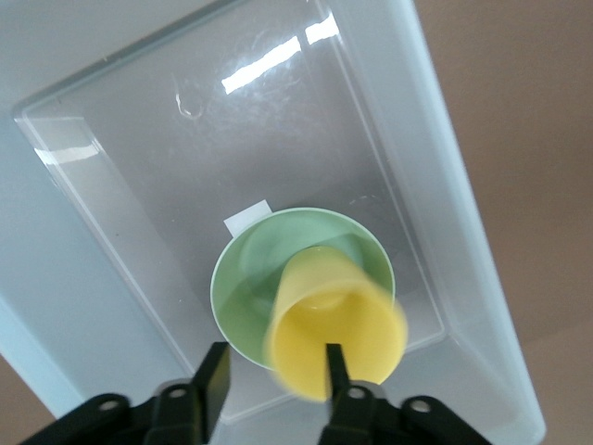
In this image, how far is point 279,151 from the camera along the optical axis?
0.253 meters

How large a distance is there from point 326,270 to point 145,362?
166 mm

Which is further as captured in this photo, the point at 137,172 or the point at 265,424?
the point at 265,424

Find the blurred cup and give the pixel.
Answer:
[338,338]

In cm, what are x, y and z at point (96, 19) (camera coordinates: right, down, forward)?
(-12.5, -12.9, 22.0)

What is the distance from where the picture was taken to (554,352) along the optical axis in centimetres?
31.3

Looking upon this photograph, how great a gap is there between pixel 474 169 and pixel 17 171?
12.68 inches

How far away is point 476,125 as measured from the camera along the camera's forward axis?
0.254 m

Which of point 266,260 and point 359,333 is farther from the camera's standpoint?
point 266,260

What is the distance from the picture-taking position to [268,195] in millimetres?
263

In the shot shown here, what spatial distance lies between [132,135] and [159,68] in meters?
0.049

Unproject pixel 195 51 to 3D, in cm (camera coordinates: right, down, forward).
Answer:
(-6.8, -11.4, 23.2)

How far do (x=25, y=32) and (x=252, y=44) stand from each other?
0.140m

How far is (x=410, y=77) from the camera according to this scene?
17.5cm

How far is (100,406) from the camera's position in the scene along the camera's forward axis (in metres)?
0.106

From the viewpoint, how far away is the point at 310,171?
258mm

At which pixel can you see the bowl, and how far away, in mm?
[243, 279], 279 mm

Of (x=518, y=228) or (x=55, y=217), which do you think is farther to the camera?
(x=518, y=228)

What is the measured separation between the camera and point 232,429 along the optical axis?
1.044 ft
